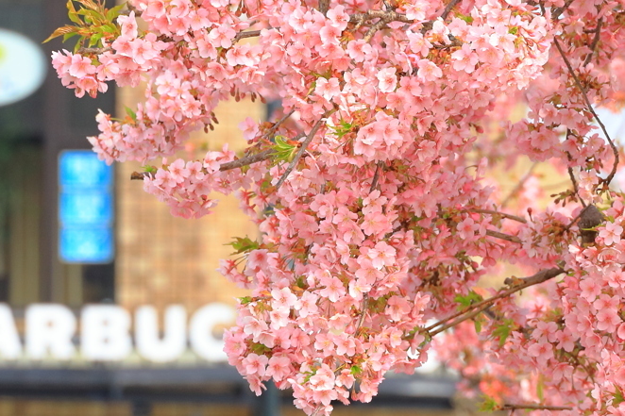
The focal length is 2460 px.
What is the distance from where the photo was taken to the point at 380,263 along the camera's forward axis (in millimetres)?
7057

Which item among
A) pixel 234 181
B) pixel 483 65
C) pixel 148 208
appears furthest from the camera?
pixel 148 208

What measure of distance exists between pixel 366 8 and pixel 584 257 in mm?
1533

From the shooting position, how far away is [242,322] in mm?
7110

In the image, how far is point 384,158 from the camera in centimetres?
712

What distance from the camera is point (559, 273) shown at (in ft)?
27.9

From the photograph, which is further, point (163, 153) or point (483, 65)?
point (163, 153)

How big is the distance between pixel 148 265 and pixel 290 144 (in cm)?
1724

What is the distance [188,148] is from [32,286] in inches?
339

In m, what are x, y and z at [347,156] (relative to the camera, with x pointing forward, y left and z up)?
(7.00, -0.10, 0.15)

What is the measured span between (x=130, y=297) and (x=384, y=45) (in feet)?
51.4

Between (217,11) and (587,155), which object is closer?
(217,11)

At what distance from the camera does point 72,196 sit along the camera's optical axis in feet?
81.5

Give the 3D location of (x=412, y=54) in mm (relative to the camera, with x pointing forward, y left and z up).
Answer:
(7019, -285, 440)

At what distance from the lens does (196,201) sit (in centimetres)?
829

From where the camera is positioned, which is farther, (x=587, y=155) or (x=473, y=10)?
(x=587, y=155)

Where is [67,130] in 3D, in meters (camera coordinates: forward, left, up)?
(25.02, 2.49, 0.79)

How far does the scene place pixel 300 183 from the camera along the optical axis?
286 inches

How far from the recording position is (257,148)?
7883mm

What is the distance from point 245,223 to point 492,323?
15.0 metres

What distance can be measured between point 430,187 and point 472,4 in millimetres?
604

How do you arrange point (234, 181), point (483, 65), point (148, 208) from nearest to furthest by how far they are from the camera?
point (483, 65) < point (234, 181) < point (148, 208)

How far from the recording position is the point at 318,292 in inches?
273
